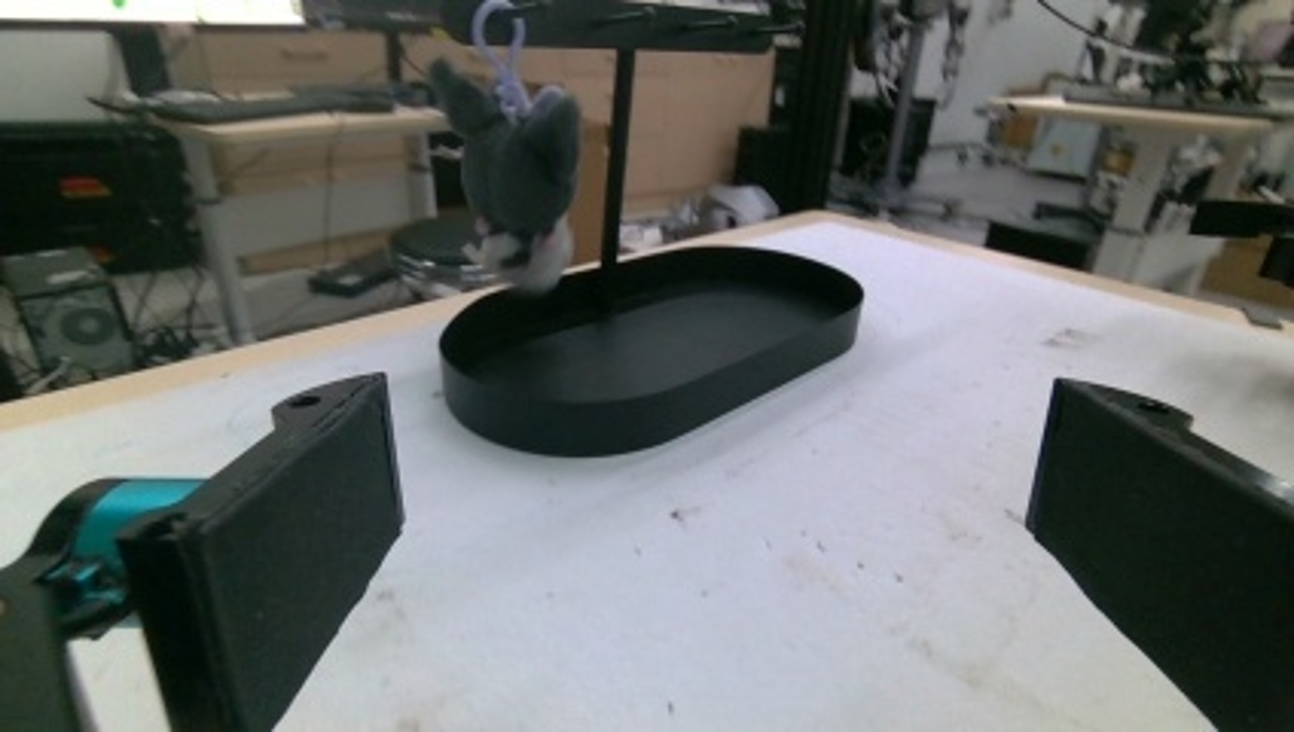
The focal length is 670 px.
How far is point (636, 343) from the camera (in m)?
0.444
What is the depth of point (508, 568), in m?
0.247
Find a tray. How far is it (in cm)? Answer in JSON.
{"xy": [590, 370], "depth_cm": 40.5}
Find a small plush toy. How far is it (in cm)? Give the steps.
Position in the image: (520, 141)
Edges: (505, 96), (505, 279)
Size in pixels = 279 − 96 = 183 px
Physical size ≈ 10.2 cm
Depth = focal length × physical size / size in pixels = 670 × 10.2 / 183 = 37.3 cm
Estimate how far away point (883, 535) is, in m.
0.275
